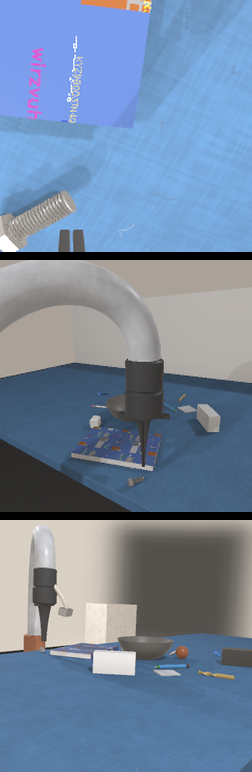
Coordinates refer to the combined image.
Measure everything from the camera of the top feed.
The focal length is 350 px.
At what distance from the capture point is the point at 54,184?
5.49 inches

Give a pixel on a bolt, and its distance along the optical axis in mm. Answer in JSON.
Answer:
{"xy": [30, 222], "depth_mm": 131}

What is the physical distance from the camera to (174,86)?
0.435 feet

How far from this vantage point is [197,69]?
132 millimetres

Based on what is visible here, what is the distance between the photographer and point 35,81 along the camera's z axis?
10.7 centimetres

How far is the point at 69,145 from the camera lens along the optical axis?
13.5 centimetres

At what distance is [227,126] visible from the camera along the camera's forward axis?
14.2 centimetres
